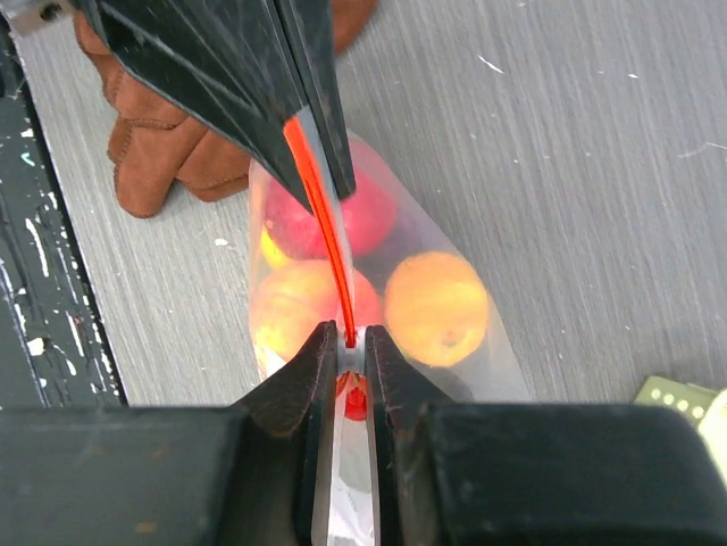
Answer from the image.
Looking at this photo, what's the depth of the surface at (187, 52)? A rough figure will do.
118 millimeters
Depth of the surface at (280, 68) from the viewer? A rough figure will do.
107 millimeters
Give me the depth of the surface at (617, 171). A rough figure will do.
381 millimeters
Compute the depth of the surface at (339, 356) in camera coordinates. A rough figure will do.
132 millimeters
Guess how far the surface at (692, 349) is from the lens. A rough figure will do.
393 millimeters
